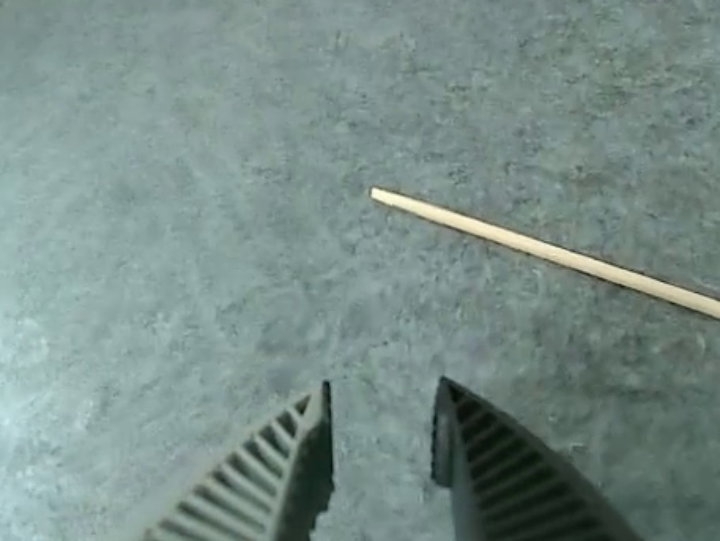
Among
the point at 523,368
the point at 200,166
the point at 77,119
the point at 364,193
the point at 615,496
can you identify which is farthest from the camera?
the point at 77,119

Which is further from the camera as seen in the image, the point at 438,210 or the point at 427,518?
the point at 438,210

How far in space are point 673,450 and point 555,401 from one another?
41mm

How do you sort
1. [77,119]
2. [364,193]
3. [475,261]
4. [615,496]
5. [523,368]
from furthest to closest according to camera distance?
[77,119], [364,193], [475,261], [523,368], [615,496]

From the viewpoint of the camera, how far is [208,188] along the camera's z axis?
0.33m

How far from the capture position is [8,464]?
284 millimetres

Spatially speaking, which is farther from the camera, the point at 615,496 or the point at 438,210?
the point at 438,210

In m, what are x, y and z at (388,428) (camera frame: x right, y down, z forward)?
(0.010, 0.058, 0.259)

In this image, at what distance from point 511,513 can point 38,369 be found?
25.8 centimetres

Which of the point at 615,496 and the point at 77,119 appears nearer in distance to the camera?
the point at 615,496

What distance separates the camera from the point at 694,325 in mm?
253

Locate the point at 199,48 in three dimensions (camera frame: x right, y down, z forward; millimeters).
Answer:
(-83, -115, 375)

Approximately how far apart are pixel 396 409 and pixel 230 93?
18.4 cm

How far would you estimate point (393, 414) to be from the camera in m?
0.26

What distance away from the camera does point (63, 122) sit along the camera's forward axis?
369mm

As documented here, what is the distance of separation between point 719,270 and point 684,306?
0.02m

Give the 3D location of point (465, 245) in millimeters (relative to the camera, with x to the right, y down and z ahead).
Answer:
(43, -10, 288)

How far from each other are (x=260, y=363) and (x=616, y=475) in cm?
13.7

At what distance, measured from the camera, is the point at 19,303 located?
32.0 centimetres

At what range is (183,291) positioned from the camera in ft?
1.00

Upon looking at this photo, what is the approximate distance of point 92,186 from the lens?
1.130 feet

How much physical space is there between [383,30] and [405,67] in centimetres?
2.8

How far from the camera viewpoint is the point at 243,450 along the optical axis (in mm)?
109
